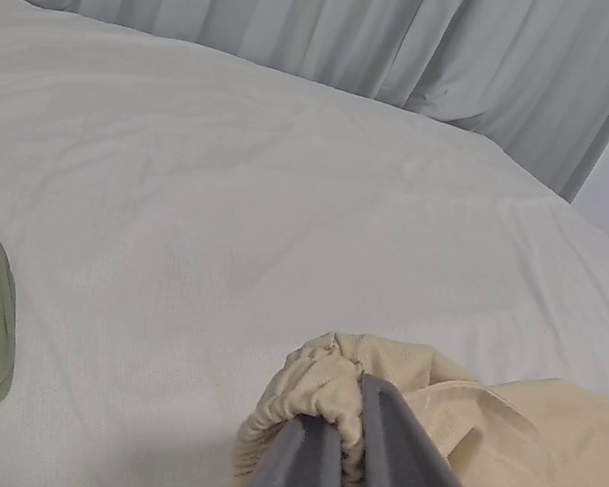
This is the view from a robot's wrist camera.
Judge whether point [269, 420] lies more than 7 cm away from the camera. Yes.
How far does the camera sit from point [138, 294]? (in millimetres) 293 mm.
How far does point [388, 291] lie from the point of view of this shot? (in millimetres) 405 mm or so.
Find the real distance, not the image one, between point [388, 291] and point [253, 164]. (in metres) Roughly 0.258 m.
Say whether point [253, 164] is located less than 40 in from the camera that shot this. Yes.
